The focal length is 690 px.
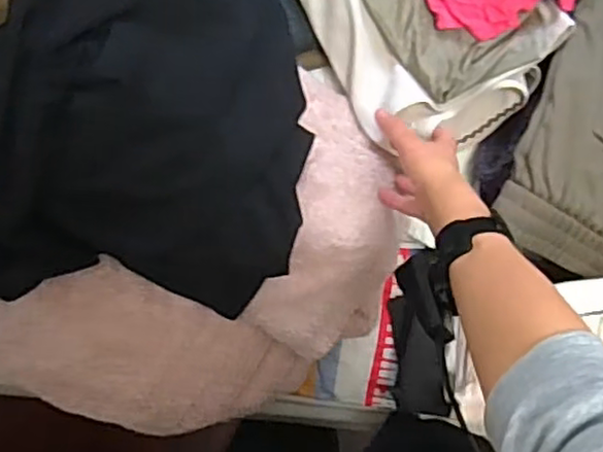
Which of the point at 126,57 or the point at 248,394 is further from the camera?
the point at 248,394

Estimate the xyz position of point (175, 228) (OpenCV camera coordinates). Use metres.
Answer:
(-0.115, 0.000, 0.659)

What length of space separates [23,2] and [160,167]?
171 mm

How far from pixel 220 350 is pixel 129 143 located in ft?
0.951

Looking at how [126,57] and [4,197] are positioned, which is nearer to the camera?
[126,57]

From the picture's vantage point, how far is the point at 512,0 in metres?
0.731

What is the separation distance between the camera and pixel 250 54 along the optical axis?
23.78 inches

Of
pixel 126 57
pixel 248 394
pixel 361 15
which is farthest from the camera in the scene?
pixel 248 394

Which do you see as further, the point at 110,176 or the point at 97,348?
the point at 97,348

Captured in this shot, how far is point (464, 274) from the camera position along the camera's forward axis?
1.648 feet

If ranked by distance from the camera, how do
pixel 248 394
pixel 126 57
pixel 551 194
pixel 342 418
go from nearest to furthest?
pixel 126 57
pixel 551 194
pixel 248 394
pixel 342 418

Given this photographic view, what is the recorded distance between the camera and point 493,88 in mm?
727

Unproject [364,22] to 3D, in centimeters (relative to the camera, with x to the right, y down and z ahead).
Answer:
(7.0, -22.5, 74.3)

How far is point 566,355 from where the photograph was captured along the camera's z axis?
378mm

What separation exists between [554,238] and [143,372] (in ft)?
1.498

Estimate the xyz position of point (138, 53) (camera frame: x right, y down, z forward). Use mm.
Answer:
(-126, -137, 547)

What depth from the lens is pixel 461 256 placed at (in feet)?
1.682

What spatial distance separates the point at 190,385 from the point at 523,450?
0.518 meters

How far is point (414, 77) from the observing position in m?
0.742

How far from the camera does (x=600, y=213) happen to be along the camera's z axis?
68.7 centimetres

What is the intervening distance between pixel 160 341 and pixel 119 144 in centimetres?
26.6

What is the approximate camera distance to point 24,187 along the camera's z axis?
23.33 inches

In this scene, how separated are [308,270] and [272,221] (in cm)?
7.6
